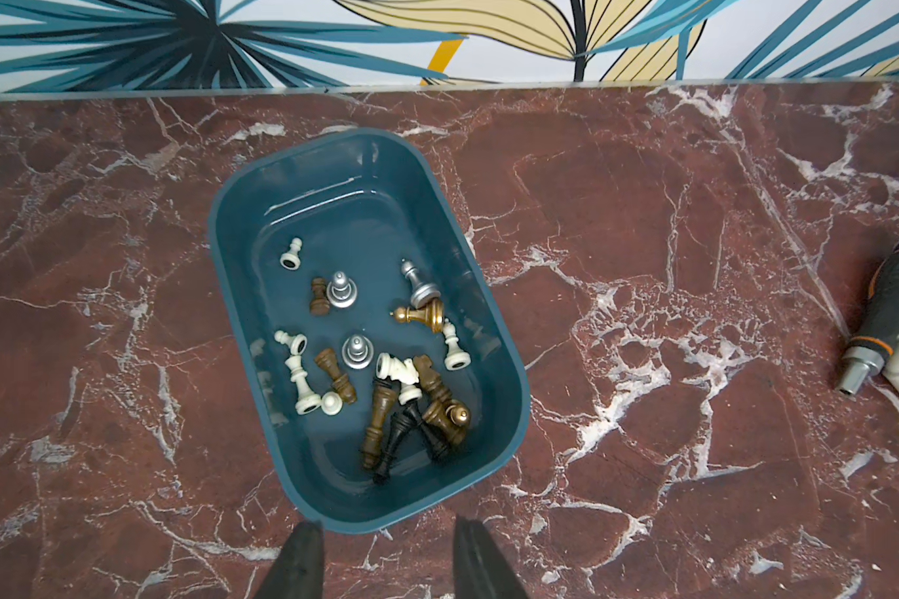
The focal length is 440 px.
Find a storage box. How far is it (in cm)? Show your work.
Position in the image: (497, 437)
Edges: (288, 149), (435, 505)
Apparent span = √((435 - 288)² + (505 - 149)²) = 385 px
Actual span ≈ 24.8 cm
Distance from the camera = focal length × actual span / apparent span = 440 × 24.8 / 385 = 28.3 cm
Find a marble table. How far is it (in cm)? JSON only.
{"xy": [645, 512], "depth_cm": 32.5}
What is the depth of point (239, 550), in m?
0.30
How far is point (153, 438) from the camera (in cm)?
32.3
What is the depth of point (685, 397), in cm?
35.2
